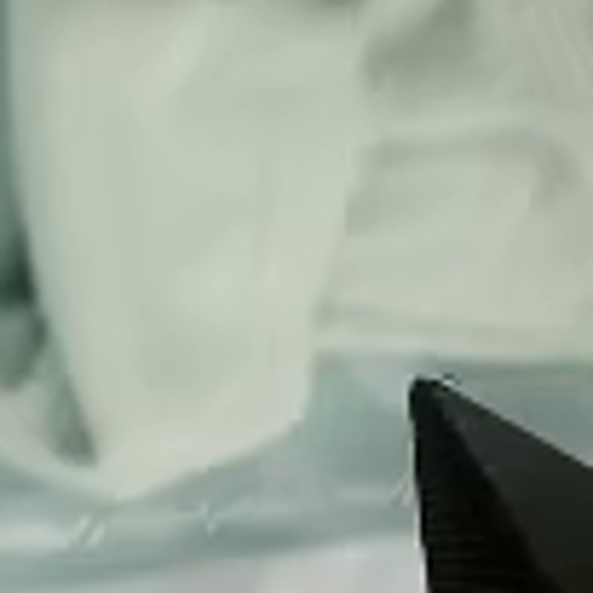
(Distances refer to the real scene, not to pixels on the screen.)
the spot at <135, 313> → the spot at <509, 331> length ... 12.6cm
the spot at <118, 365> → the spot at <549, 267> length ... 13.2cm
3D dist the spot at <54, 66> to the spot at <106, 515> ... 12.5cm
further back: the spot at <503, 348> or the spot at <106, 515> ... the spot at <503, 348>
the spot at <549, 267> depth estimate ... 37.3cm
shallower of the spot at <509, 331> and the spot at <118, 365> ... the spot at <118, 365>
